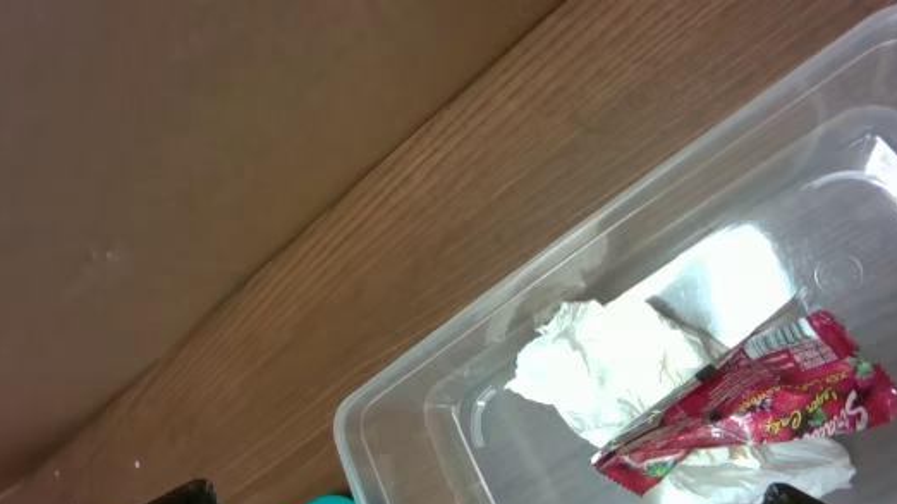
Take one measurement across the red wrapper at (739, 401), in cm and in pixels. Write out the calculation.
Actual span ≈ 11.9 cm
Edge pixels: (614, 440), (870, 361)
Span in pixels = √((870 − 614)² + (440 − 361)²) = 268 px
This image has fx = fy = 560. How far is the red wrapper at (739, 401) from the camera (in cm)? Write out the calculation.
Distance = focal length × actual span ÷ span in pixels = 560 × 11.9 ÷ 268 = 24.9 cm
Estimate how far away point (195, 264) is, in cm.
44.8
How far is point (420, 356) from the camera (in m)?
0.287
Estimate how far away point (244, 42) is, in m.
0.294
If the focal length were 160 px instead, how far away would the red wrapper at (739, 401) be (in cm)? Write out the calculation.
Distance = focal length × actual span ÷ span in pixels = 160 × 11.9 ÷ 268 = 7.1 cm
